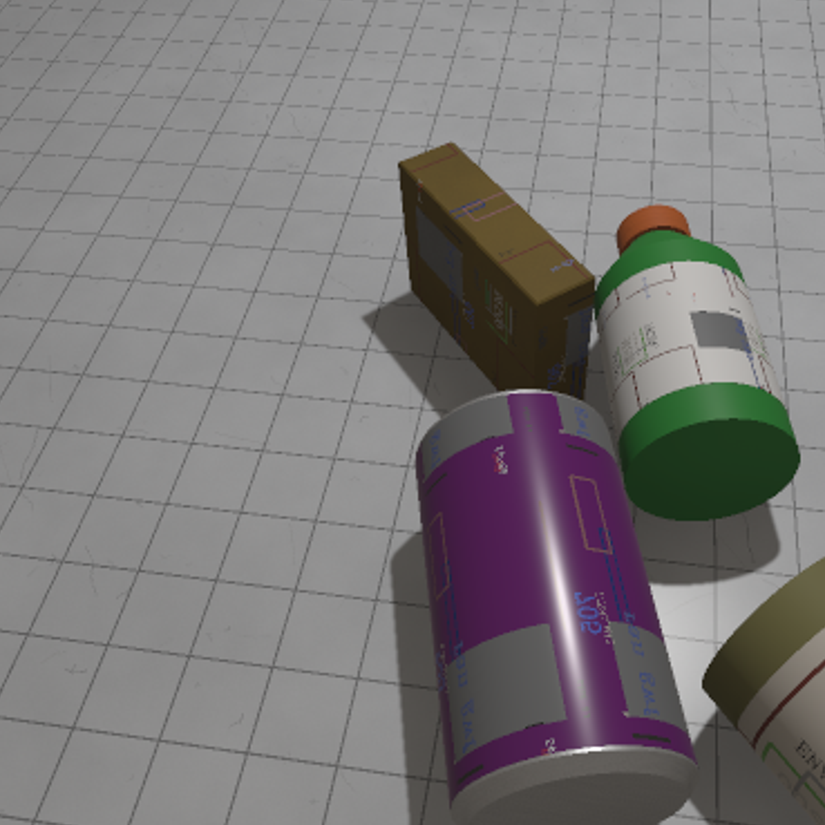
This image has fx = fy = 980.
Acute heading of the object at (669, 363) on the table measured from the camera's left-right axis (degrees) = 90 degrees
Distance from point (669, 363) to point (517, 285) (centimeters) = 5.7 cm
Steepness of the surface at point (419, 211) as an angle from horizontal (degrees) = 90 degrees
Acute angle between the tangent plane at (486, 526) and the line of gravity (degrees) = 64 degrees
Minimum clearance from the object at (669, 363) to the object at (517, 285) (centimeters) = 0.5 cm
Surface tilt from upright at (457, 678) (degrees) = 32 degrees
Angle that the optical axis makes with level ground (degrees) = 50 degrees
